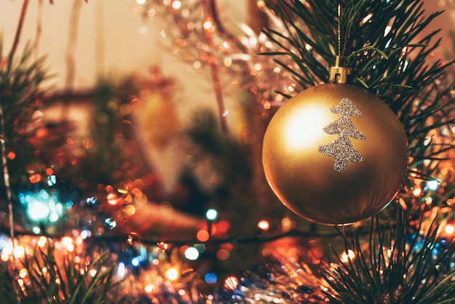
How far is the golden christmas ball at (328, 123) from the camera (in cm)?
26.0
